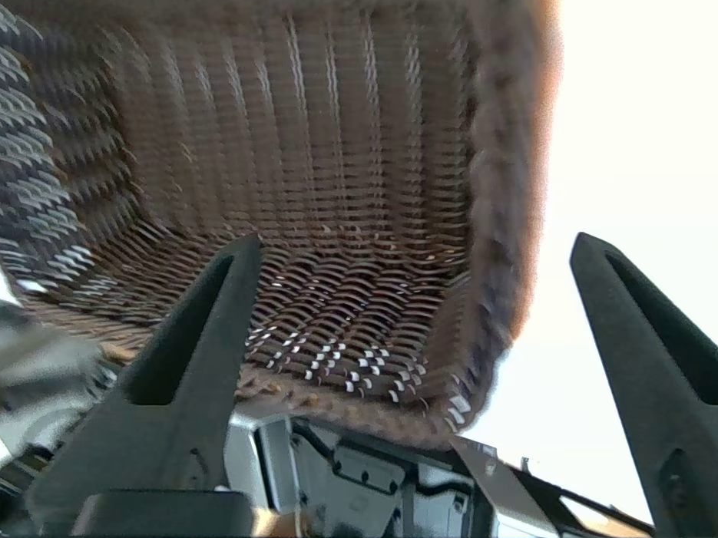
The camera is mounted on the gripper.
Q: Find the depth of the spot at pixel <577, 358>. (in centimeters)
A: 33.1
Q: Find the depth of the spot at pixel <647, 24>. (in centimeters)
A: 26.1
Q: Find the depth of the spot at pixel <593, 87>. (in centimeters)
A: 28.0
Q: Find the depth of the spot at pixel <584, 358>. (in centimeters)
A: 32.9
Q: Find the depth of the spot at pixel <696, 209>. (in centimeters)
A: 27.9
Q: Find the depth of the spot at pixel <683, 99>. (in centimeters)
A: 26.4
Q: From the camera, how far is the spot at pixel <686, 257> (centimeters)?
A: 29.1
